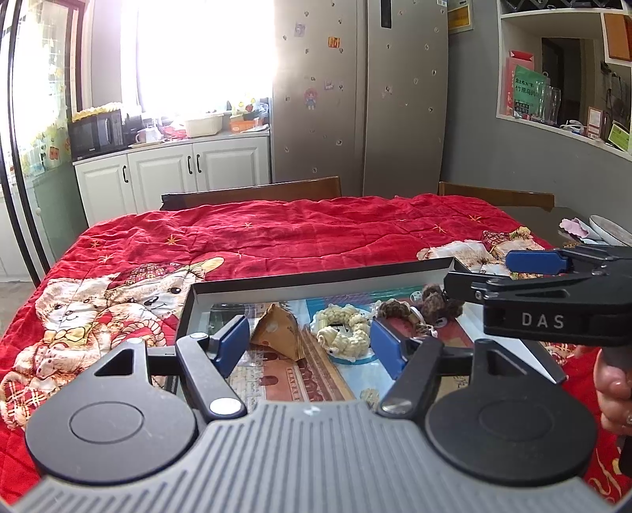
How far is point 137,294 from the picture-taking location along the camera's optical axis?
32.9 centimetres

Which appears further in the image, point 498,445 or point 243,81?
point 243,81

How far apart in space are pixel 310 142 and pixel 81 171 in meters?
1.520

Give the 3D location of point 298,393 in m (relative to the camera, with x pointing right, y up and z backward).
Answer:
(-0.012, -0.115, -0.218)

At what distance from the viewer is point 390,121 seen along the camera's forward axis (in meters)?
1.315

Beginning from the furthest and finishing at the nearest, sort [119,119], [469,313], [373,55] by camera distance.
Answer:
[119,119], [373,55], [469,313]

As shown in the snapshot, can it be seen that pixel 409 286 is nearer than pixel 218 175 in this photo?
Yes

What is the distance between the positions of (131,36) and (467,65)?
2237mm

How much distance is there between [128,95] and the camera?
1598 millimetres

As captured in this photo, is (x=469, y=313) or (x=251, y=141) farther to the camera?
(x=251, y=141)

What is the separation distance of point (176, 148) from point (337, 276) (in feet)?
5.247

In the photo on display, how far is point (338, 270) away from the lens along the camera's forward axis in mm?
321

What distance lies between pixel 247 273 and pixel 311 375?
0.183 m

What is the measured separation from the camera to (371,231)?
490 millimetres

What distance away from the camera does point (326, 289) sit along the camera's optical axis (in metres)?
0.323

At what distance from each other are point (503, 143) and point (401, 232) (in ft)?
3.280

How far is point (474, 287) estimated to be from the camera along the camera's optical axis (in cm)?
15.7

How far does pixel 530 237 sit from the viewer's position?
45.5cm

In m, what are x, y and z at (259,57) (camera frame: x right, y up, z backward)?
(-0.376, 1.354, -1.718)

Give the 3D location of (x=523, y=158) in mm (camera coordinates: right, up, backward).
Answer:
(879, 383, -950)

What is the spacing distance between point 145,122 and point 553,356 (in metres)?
2.194

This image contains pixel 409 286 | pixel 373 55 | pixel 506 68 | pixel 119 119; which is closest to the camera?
pixel 409 286

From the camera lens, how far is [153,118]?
163.4cm
